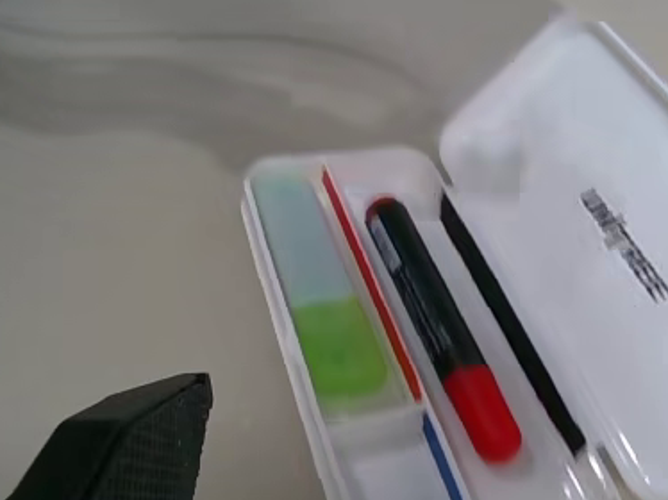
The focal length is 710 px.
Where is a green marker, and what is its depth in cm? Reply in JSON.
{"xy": [340, 343], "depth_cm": 25.0}
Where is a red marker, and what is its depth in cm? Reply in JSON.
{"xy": [454, 354], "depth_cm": 24.9}
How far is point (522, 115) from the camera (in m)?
0.293
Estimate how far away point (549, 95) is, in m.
0.285
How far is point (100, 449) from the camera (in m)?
0.070
